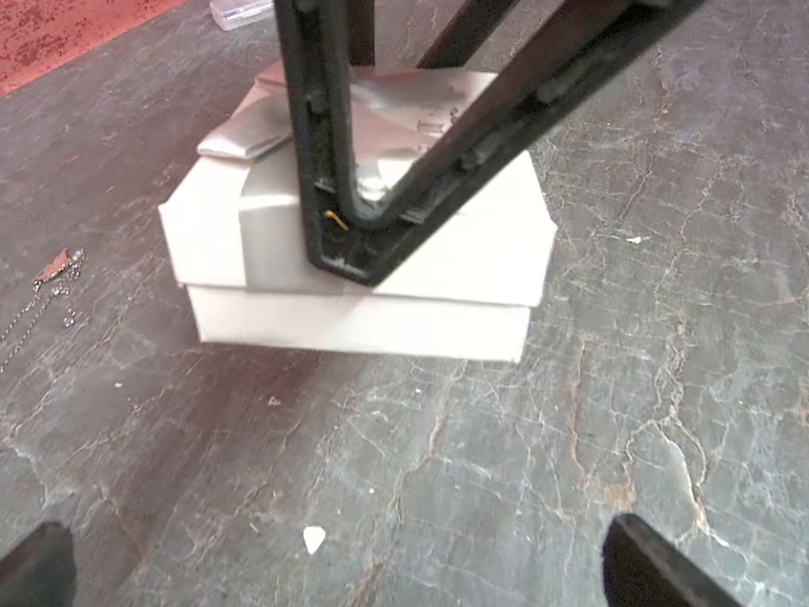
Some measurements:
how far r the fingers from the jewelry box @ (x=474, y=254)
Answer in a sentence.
It's 0.054 meters.
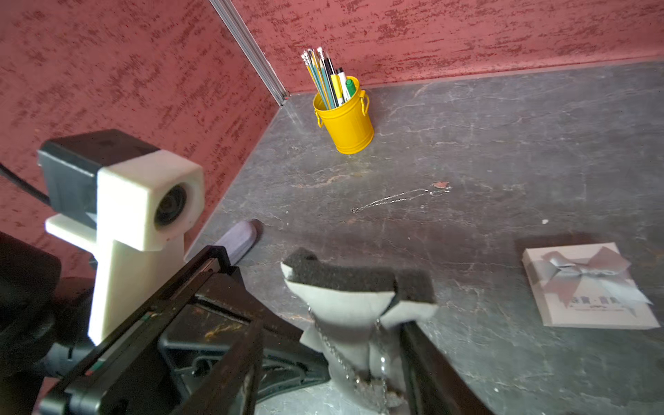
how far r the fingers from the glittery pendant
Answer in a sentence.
It's 0.028 meters.
